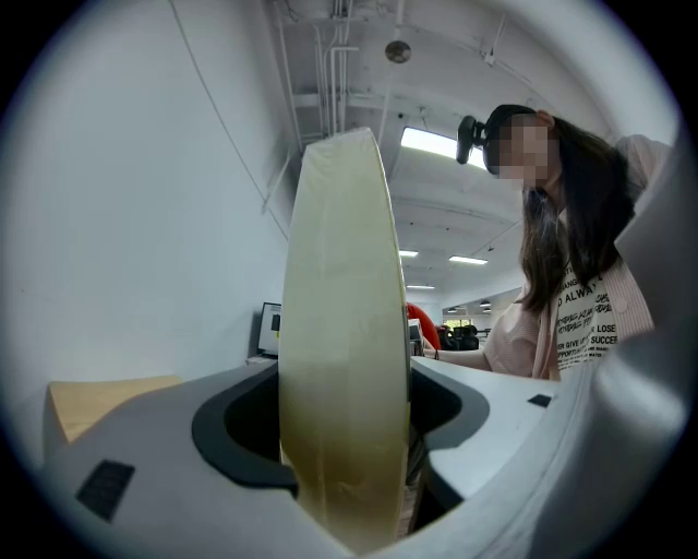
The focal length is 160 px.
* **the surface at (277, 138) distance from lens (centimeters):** 128
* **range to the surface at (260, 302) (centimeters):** 141
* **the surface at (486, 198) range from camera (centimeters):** 225
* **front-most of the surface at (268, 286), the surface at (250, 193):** surface at (250, 193)
